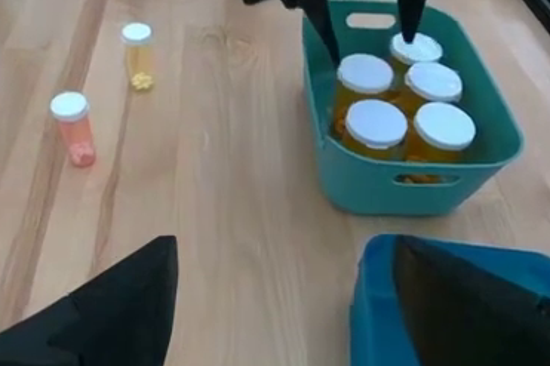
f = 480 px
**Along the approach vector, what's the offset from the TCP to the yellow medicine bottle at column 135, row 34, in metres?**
0.342

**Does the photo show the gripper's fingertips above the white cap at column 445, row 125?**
no

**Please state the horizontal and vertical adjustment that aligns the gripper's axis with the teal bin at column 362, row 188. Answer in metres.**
right: 0.080, down: 0.080

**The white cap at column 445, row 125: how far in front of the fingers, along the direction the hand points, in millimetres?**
255

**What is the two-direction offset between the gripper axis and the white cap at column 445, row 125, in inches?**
right: 5.7, down: 1.5

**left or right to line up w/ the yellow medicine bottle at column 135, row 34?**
left

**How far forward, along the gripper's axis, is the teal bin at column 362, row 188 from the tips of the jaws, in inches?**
9.0

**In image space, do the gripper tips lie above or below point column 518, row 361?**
above

